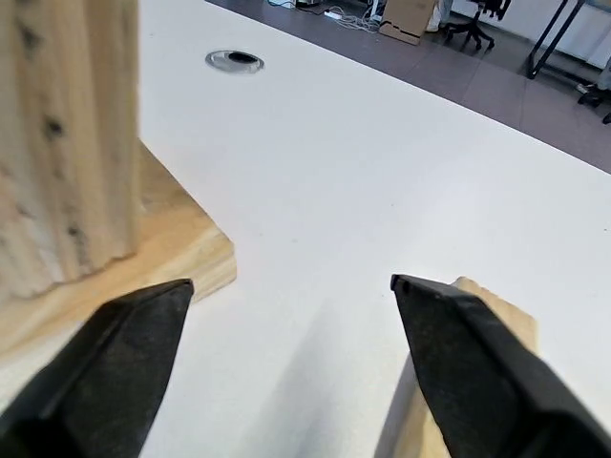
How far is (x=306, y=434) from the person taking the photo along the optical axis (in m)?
0.107

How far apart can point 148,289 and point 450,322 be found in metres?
0.078

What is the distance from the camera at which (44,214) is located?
0.280 ft

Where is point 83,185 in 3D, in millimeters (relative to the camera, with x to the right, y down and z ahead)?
(-65, -21, 87)

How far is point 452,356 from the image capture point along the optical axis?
6.6cm

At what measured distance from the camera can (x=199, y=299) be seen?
0.429 feet

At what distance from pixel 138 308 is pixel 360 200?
0.151 meters

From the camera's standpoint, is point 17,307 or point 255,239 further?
point 255,239

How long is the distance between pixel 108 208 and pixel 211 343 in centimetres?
6.4

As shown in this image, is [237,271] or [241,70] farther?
[241,70]

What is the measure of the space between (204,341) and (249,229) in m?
0.066

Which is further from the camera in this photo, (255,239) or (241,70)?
(241,70)

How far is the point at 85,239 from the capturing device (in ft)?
0.326

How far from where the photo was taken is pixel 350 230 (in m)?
0.174

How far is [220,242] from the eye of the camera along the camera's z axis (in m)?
0.129

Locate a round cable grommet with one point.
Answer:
(236, 59)

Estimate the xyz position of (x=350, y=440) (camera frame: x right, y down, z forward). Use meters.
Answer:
(0.019, 0.069, 0.108)

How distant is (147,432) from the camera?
7.4 cm
